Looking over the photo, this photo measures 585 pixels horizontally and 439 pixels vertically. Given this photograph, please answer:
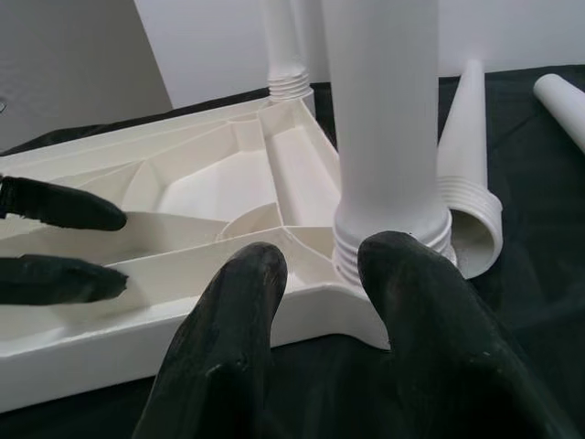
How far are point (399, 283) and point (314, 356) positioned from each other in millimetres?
112

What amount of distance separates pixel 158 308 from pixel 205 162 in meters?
0.210

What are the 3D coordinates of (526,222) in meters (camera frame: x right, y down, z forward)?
(0.144, 0.005, 0.226)

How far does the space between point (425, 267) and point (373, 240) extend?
2.7 cm

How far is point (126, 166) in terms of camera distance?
0.344m

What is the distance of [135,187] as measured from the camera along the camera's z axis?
1.110ft

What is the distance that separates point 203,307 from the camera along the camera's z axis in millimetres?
69

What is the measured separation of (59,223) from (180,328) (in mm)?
207

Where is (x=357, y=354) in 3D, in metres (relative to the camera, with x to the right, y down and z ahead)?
(0.030, 0.065, 0.171)

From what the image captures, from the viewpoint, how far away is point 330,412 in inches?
6.05

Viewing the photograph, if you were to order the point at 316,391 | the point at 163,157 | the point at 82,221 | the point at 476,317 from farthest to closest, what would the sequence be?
the point at 163,157, the point at 82,221, the point at 316,391, the point at 476,317

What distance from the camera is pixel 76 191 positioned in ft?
0.766

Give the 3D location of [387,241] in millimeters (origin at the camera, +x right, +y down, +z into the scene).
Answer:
(23, 7, 92)

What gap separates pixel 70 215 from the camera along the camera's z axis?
233mm

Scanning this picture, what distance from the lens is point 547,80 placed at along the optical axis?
1.253 feet

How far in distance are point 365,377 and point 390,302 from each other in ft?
0.322

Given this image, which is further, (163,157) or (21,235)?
(163,157)

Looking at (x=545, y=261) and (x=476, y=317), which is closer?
(x=476, y=317)

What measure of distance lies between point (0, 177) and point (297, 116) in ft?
0.938

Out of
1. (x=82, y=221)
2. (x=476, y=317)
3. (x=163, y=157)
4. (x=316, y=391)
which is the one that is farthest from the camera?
(x=163, y=157)

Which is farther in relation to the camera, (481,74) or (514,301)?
(481,74)

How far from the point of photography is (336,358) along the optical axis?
6.75 inches

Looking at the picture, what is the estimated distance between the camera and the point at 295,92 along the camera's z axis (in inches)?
16.74
